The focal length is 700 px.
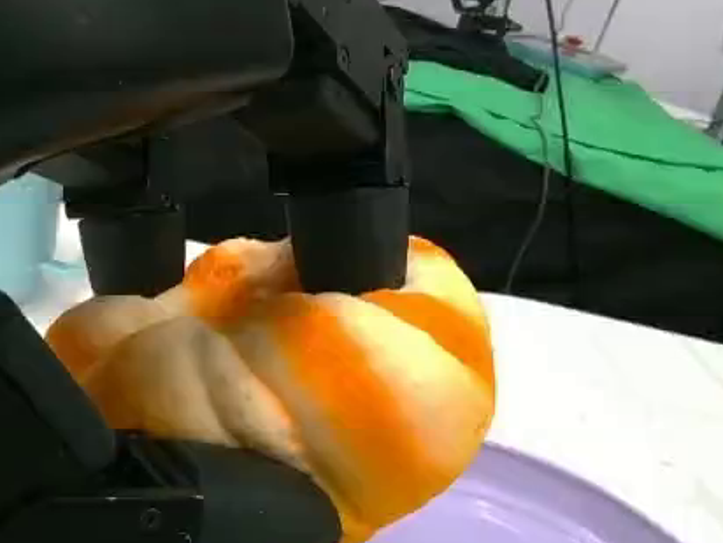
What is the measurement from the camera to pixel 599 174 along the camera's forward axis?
27.83 inches

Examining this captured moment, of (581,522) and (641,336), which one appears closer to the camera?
(581,522)

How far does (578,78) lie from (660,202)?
619mm

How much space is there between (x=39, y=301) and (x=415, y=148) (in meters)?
0.42

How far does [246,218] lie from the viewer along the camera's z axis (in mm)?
637

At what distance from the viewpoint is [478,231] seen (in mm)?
710

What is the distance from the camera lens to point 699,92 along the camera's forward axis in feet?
6.55

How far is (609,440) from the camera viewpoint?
1.327 feet

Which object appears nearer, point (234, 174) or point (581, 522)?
point (581, 522)

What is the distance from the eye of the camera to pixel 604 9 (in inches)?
74.85

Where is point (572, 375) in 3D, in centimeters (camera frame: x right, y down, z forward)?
(13.7, 6.8, 46.4)

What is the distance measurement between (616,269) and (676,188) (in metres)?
0.10

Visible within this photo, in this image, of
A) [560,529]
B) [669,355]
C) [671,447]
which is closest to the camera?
[560,529]

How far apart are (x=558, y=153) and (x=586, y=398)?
1.084 ft

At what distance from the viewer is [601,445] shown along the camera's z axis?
1.297 ft

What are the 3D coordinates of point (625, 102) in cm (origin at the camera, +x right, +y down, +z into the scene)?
(40.9, -26.4, 110.6)

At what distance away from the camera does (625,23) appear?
1915mm
